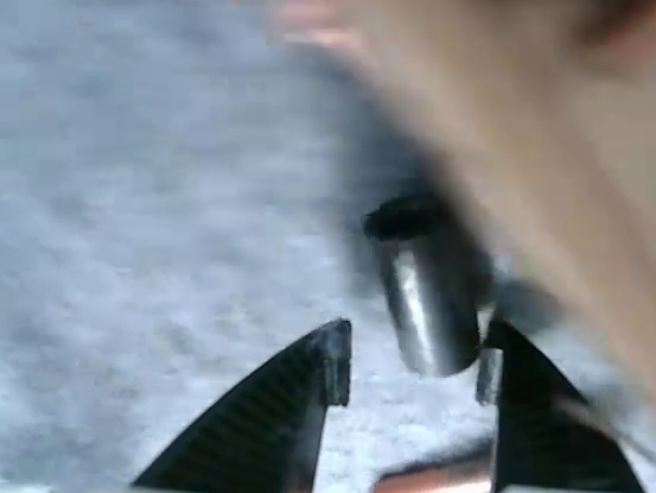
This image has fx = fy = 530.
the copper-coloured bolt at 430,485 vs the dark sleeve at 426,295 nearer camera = dark sleeve
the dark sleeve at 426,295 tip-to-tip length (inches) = 1.5
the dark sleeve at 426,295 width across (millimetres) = 20
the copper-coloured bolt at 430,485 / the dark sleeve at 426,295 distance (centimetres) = 7.8
